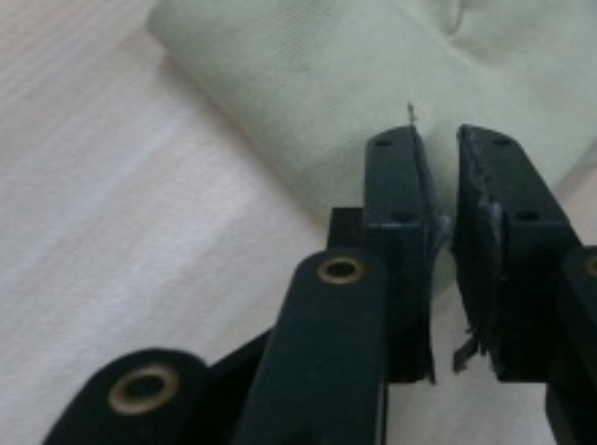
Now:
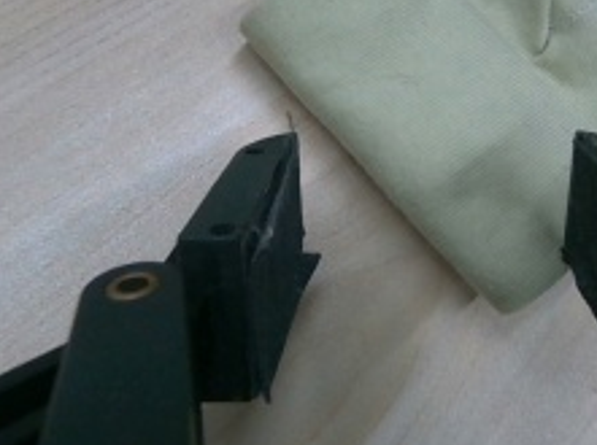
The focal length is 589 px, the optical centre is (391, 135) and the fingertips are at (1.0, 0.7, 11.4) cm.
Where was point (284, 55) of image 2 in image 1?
[189, 55]
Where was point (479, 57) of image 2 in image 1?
[386, 44]
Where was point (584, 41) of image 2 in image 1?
[495, 16]
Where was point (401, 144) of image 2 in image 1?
[304, 144]
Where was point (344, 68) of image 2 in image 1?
[245, 64]
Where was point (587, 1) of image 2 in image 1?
out of view
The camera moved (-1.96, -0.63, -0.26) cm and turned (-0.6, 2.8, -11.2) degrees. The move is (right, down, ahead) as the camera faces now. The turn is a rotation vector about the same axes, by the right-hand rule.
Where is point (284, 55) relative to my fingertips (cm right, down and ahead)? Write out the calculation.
Same point in image 1: (189, 55)
Lens distortion: small
Corrected for the turn = (189, 55) rotated by (0.6, -2.8, 11.2) degrees = (177, 6)
Parallax in x = 177 − 284 = -107 px
Pixels from centre = 177 − 391 = -214 px
Depth = (focal length × move right − pixels from centre × move ahead) / parallax = (589 × (-1.96) − (-214) × (-0.26)) / (-107) = (-1154.44 − 55.64) / (-107) = -1210.08 / (-107) = 11.3 cm
Right of the camera = (x − centre x) × depth / focal length = (284 − 391) × 11.3 / 589 = -2.1 cm
Down from the camera = (y − centre y) × depth / focal length = (55 − 135) × 11.3 / 589 = -1.5 cm
From the fingertips = (right, down, depth) − fingertips = (-2.1, -1.5, 11.3) − (1.0, 0.7, 11.4) = (-3.1, -2.2, -0.1) cm
Between the fingers? no
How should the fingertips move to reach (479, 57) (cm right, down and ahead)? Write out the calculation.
Same point in image 1: (386, 44)
Lens distortion: small
Corrected for the turn = (386, 44) rotated by (0.6, -2.8, 11.2) degrees = (376, 36)
Parallax in x = 376 − 479 = -103 px
Pixels from centre = 376 − 391 = -15 px
Depth = (focal length × move right − pixels from centre × move ahead) / parallax = (589 × (-1.96) − (-15) × (-0.26)) / (-103) = (-1154.44 − 3.9) / (-103) = -1158.34 / (-103) = 11.2 cm
Right of the camera = (x − centre x) × depth / focal length = (479 − 391) × 11.2 / 589 = 1.7 cm
Down from the camera = (y − centre y) × depth / focal length = (57 − 135) × 11.2 / 589 = -1.5 cm
From the fingertips = (right, down, depth) − fingertips = (1.7, -1.5, 11.2) − (1.0, 0.7, 11.4) = (0.7, -2.2, -0.2) cm
Between the fingers? no
